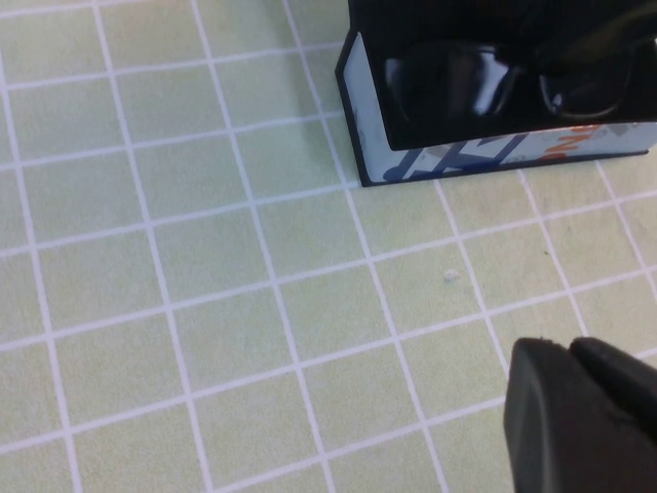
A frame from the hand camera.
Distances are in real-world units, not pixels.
[request] Find the distance between the spot at pixel (351,459) and the spot at pixel (389,330).
[reply] About 5.9 cm
[request] The spot at pixel (25,39) to the spot at pixel (259,358), how far?
[reply] About 19.0 cm
[request] Give me the range from the camera to the spot at pixel (232,423).
[reply] About 25.9 cm
[request] Estimate how far the spot at pixel (646,184) lies from the spot at pixel (232,423) in the physical scene.
[reply] About 25.2 cm
[request] Give me the depth of the spot at pixel (484,349).
[reply] About 29.0 cm
[request] Which is closer to the camera if you compare the spot at pixel (646,184) and the spot at pixel (351,459)?
[reply] The spot at pixel (351,459)
[request] distance camera the spot at pixel (389,330)
[reply] About 28.5 cm
